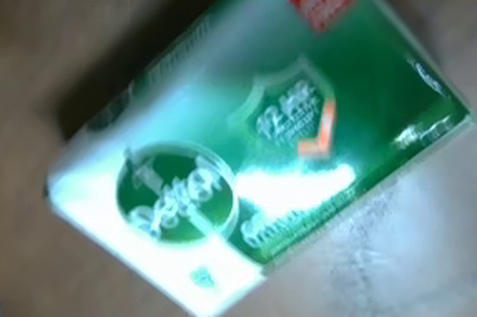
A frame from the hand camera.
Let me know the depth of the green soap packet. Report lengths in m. 0.110
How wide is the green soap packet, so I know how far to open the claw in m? 0.052
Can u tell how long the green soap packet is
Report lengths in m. 0.084
